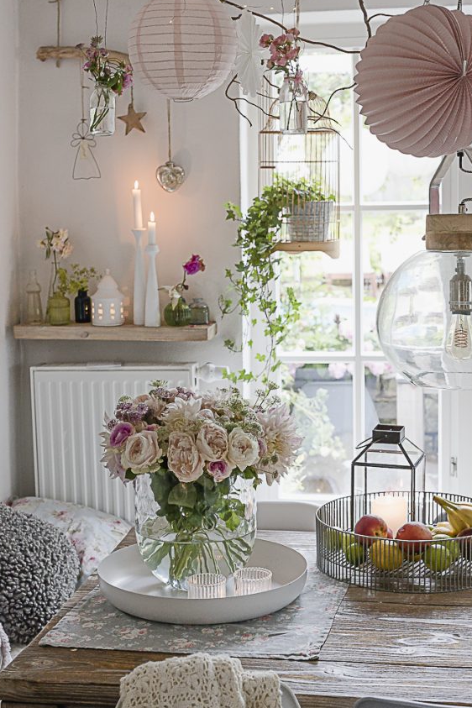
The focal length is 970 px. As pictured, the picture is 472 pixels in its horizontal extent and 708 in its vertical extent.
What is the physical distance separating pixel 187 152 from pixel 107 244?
449mm

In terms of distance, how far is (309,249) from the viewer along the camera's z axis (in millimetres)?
3349

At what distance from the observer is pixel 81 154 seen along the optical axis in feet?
11.4

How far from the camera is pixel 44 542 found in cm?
291

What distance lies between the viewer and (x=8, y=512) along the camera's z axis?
302 cm

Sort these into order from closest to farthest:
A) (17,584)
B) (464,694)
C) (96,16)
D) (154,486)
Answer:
(464,694), (154,486), (17,584), (96,16)

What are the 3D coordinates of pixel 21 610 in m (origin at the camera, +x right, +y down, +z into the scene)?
(-0.60, 0.71, 2.71)

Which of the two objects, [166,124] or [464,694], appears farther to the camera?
[166,124]

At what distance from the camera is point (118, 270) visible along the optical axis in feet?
11.6

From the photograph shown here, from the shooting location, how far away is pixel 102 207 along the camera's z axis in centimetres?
353

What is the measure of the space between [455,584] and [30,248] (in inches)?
85.3

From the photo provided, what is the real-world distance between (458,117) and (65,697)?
1.14 m

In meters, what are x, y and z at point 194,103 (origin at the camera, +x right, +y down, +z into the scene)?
(-0.15, -0.90, 3.46)

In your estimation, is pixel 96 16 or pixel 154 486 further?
pixel 96 16

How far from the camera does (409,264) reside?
5.37 ft

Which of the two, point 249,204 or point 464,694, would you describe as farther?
point 249,204

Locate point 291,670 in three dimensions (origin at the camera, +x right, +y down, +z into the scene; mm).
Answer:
(93, 535, 1651)

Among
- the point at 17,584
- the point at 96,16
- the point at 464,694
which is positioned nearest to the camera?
the point at 464,694

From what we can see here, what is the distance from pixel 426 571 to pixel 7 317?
1987 millimetres

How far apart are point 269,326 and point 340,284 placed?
1.17 ft

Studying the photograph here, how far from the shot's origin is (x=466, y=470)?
369cm

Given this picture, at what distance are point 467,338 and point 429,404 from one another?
221 cm

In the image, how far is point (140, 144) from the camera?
3485 mm
